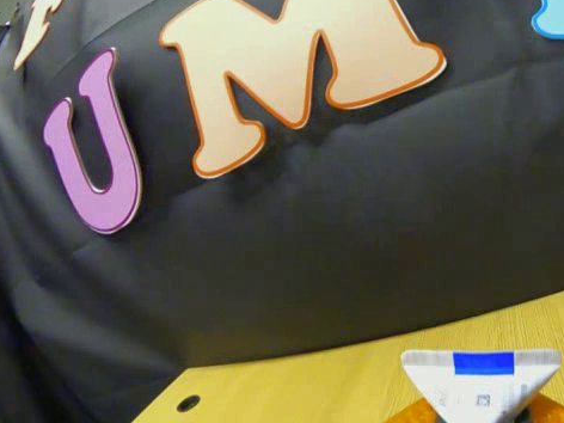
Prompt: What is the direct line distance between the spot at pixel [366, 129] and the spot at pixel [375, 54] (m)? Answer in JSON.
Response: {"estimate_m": 0.110}

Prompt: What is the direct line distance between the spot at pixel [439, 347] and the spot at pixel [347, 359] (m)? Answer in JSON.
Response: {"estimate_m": 0.148}

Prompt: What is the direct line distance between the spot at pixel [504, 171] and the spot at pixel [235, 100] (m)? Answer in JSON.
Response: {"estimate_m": 0.379}

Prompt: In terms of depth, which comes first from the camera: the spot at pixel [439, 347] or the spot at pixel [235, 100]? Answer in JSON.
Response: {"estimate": "spot at pixel [439, 347]"}

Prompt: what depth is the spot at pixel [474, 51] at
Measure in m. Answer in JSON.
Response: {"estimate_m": 0.383}

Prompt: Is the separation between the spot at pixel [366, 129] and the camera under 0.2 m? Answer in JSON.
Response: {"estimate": false}

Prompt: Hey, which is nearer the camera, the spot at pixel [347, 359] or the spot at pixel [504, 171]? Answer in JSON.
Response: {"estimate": "spot at pixel [504, 171]"}

